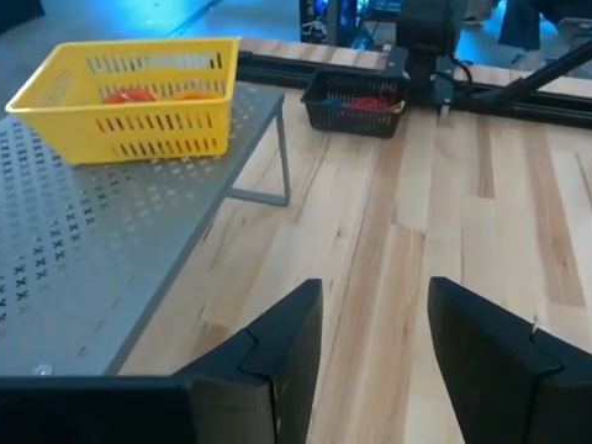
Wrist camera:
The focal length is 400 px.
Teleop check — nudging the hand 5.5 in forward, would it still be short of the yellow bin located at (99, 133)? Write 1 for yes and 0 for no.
1
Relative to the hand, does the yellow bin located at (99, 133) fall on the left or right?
left
